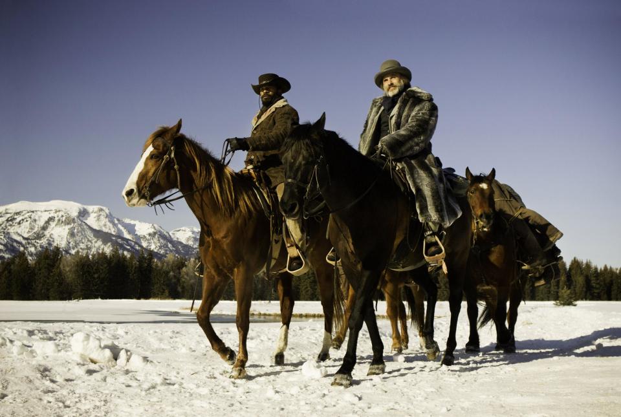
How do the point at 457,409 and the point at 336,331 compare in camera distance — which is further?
the point at 336,331

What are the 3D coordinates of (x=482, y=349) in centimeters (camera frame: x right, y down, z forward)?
(364, 298, 1109)

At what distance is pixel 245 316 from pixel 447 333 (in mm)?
8179

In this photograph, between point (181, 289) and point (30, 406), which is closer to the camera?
point (30, 406)

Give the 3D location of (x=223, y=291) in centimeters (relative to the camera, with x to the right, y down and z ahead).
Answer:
(-125, 119, 757)

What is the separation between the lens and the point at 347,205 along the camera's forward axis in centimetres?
592

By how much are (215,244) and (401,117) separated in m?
3.22

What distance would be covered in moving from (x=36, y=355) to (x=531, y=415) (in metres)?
5.61

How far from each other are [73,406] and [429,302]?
5494mm

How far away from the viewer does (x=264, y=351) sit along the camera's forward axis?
30.1 ft

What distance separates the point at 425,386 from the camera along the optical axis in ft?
18.3

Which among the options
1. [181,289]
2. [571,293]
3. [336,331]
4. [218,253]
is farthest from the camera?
[181,289]

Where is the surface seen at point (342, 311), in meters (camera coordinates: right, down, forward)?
(0.54, 1.73, 8.78)

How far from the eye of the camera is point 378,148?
24.0 ft

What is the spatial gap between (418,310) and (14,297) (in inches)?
2424

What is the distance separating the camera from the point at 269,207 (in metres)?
7.46

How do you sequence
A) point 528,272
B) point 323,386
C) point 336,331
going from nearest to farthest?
point 323,386 < point 336,331 < point 528,272

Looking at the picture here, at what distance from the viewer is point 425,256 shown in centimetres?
704

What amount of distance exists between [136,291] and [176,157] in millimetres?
67978

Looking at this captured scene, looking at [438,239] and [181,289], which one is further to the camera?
[181,289]

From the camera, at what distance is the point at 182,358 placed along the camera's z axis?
26.0 ft

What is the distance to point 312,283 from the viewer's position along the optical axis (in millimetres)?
62281

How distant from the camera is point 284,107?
8445 millimetres
